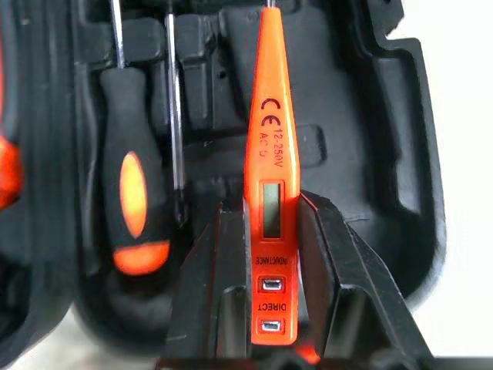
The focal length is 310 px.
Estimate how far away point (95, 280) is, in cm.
10.9
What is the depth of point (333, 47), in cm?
13.8
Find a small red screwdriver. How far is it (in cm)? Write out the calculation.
Pixel: (271, 193)
Endpoints: (245, 172), (300, 172)
Apparent size = 300 − 245 = 55 px
Actual size ≈ 1.6 cm
Depth = focal length × actual size / apparent size = 310 × 1.6 / 55 = 9.0 cm
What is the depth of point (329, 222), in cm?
7.5
